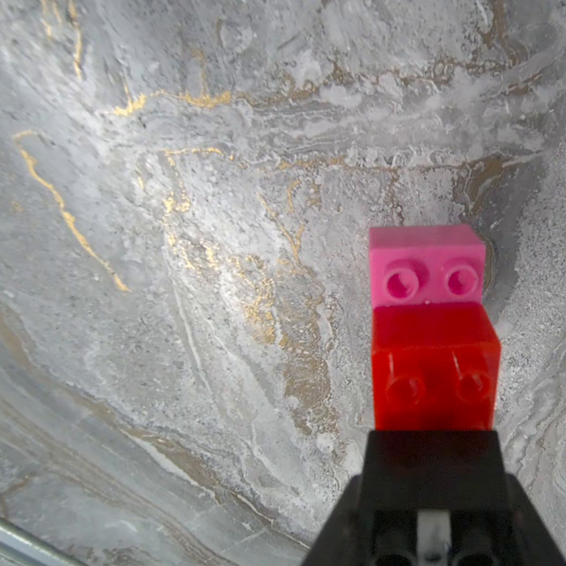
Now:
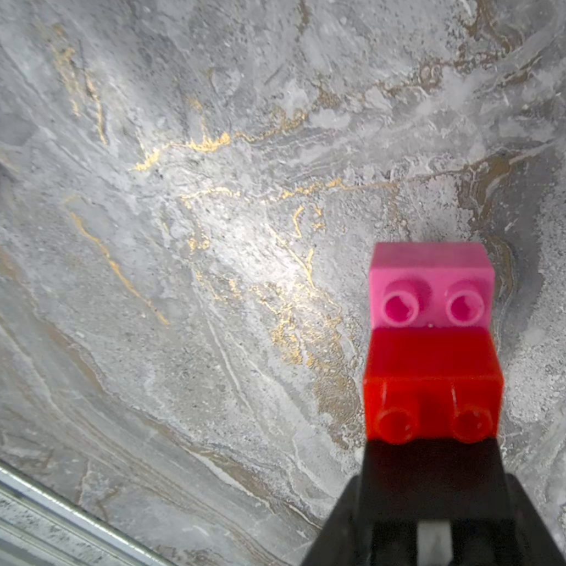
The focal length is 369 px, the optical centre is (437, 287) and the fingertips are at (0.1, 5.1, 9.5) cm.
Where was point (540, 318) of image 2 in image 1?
[510, 313]
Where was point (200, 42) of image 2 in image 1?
out of view
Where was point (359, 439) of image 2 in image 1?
[323, 424]
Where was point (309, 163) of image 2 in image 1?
[312, 137]
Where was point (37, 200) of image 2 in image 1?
out of view
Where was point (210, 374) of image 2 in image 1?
[168, 349]
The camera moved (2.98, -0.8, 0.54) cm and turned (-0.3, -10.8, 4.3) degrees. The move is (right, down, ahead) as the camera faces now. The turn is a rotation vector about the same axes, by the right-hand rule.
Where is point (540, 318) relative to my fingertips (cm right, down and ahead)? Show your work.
Same point in image 1: (510, 313)
Lens distortion: small
With the camera's turn undone = (510, 313) rotated by (0.3, 10.8, -4.3) degrees = (588, 304)
Disparity in x = 588 - 540 = 48 px
Pixels from centre = 588 - 437 = 151 px
Depth = (focal length * move right - pixels from centre * move ahead) / disparity = (369 * 2.98 - 151 * 0.54) / 48 = (1099.62 - 81.54) / 48 = 1018.08 / 48 = 21.2 cm
Right of the camera = (x - centre x) * depth / focal length = (540 - 437) * 21.2 / 369 = 5.9 cm
Down from the camera = (y - centre y) * depth / focal length = (318 - 287) * 21.2 / 369 = 1.8 cm
From the fingertips = (right, down, depth) - fingertips = (5.9, 1.8, 21.2) - (0.1, 5.1, 9.5) = (5.8, -3.3, 11.7) cm
Between the fingers? no
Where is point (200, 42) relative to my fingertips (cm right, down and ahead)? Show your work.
Same point in image 1: out of view, so can't triangulate
Depth by eye: about 14.7 cm
Right of the camera: about -9.4 cm
Down from the camera: about -9.1 cm
From the fingertips = (right, down, depth) - fingertips = (-9.4, -9.1, 14.7) - (0.1, 5.1, 9.5) = (-9.5, -14.2, 5.2) cm
Between the fingers? no
